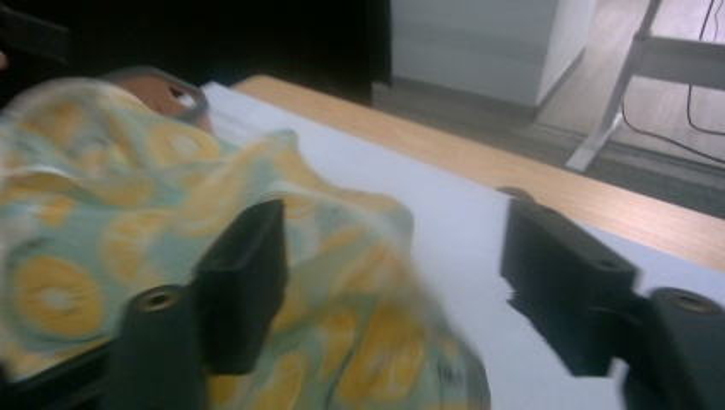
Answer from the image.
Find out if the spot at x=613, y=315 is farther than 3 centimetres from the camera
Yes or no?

Yes

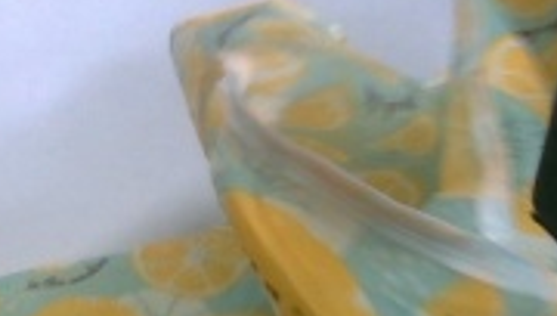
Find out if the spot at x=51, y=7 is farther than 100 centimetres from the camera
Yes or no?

No

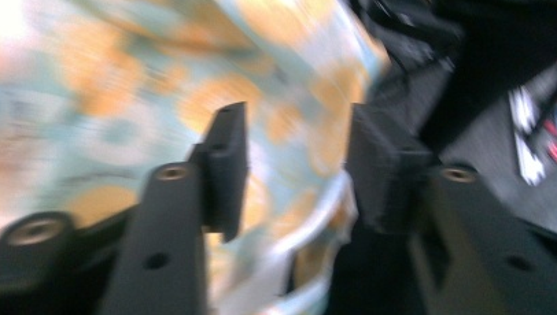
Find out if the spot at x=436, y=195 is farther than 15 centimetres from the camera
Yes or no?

No

